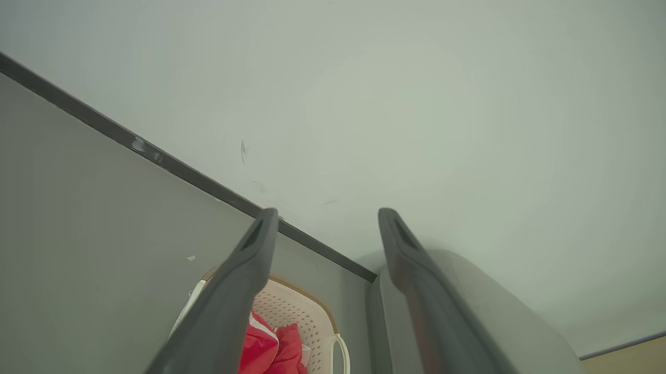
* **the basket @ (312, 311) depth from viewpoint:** 501 mm
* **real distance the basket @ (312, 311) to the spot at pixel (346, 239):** 293 mm
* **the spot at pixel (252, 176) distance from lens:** 634 mm
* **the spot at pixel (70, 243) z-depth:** 396 mm
